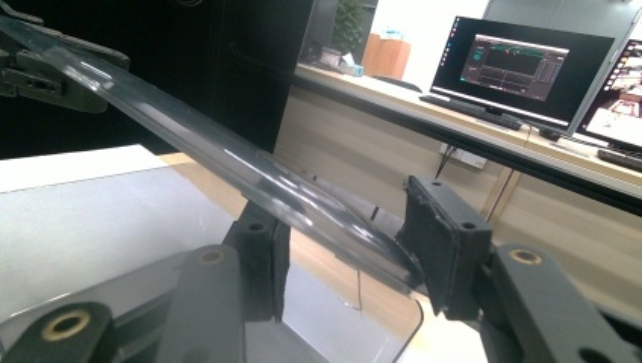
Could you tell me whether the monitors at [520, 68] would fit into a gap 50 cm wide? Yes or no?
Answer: Yes.
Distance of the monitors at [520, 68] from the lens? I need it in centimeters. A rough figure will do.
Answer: 139
